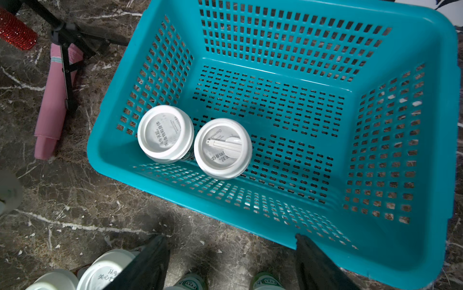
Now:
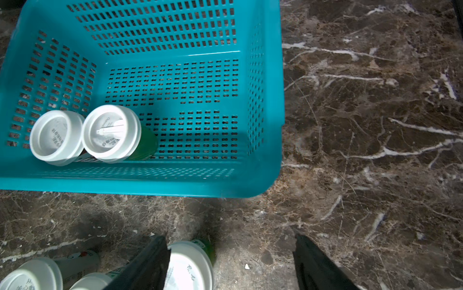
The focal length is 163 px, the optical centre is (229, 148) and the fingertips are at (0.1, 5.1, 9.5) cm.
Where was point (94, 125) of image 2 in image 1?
[206, 134]
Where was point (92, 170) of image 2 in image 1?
[181, 174]
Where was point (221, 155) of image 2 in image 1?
[307, 195]
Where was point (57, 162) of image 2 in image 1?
[159, 160]
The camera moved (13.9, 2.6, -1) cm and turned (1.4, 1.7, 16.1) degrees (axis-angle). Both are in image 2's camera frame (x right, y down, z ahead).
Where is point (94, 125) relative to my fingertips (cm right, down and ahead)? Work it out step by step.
Match in image 1: (206, 134)
Lens distortion: small
Without the rotation = (206, 134) rotated by (-1.4, -1.7, -16.1) degrees = (199, 146)
Disparity in x = 199 - 94 = 105 px
Pixels from centre = 199 - 229 = -30 px
Depth = (focal length * move right - pixels from centre * move ahead) / disparity = (163 * 13.9 - (-30) * (-1)) / 105 = (2265.7 - 30) / 105 = 2235.7 / 105 = 21.3 cm
Right of the camera = (x - centre x) * depth / focal length = (94 - 229) * 21.3 / 163 = -17.6 cm
Down from the camera = (y - centre y) * depth / focal length = (125 - 148) * 21.3 / 163 = -3.0 cm
From the fingertips = (right, down, depth) - fingertips = (-17.6, -3.0, 21.3) - (0.1, 5.1, 9.5) = (-17.7, -8.1, 11.8) cm
Would the fingertips close on that exact spot? no
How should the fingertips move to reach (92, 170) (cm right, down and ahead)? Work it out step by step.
Match in image 1: (181, 174)
Lens distortion: small
Without the rotation = (181, 174) rotated by (-1.4, -1.7, -16.1) degrees = (185, 191)
Disparity in x = 185 - 92 = 93 px
Pixels from centre = 185 - 229 = -44 px
Depth = (focal length * move right - pixels from centre * move ahead) / disparity = (163 * 13.9 - (-44) * (-1)) / 93 = (2265.7 - 44) / 93 = 2221.7 / 93 = 23.9 cm
Right of the camera ≈ -20.1 cm
Down from the camera ≈ 3.0 cm
From the fingertips = (right, down, depth) - fingertips = (-20.1, 3.0, 23.9) - (0.1, 5.1, 9.5) = (-20.2, -2.1, 14.4) cm
Would the fingertips close on that exact spot? no
